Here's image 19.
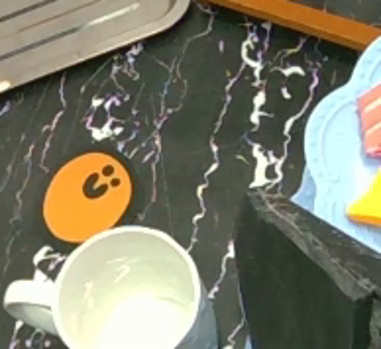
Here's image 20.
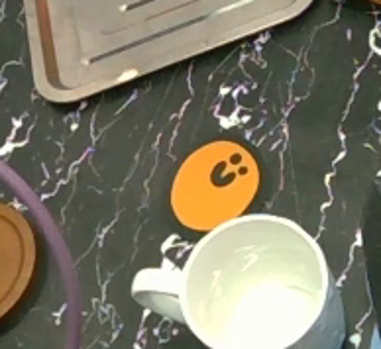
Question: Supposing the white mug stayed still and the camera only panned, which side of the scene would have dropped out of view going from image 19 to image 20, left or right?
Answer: right

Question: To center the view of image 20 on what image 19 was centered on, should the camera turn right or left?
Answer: right

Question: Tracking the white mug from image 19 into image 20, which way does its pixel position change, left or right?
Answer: right

